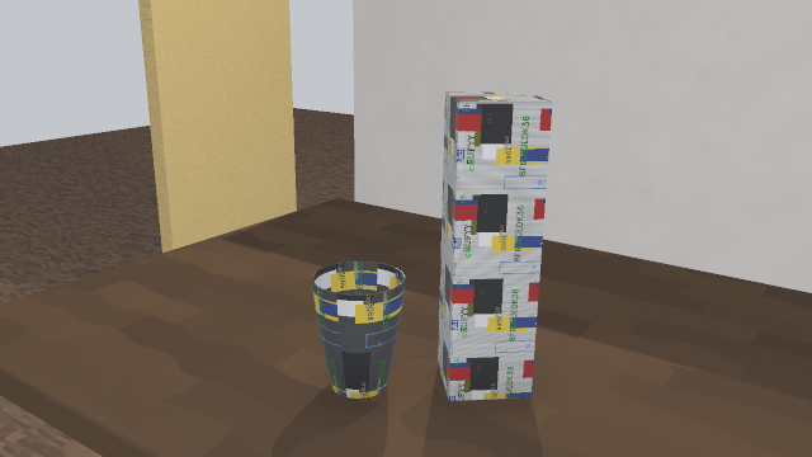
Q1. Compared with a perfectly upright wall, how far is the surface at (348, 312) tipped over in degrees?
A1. Around 6 degrees.

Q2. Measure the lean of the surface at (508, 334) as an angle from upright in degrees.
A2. Around 0 degrees.

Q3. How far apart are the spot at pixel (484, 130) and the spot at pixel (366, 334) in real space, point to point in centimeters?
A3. Around 17.6 centimetres.

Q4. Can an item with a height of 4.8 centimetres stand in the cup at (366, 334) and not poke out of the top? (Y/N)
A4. Y.

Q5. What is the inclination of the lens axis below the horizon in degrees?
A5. Around 17 degrees.

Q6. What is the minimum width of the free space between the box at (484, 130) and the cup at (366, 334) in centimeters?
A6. Around 3.3 centimetres.

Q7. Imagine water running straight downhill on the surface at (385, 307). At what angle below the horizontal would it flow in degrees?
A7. Around 84 degrees.

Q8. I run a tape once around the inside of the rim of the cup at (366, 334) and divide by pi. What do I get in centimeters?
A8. Around 7.1 centimetres.

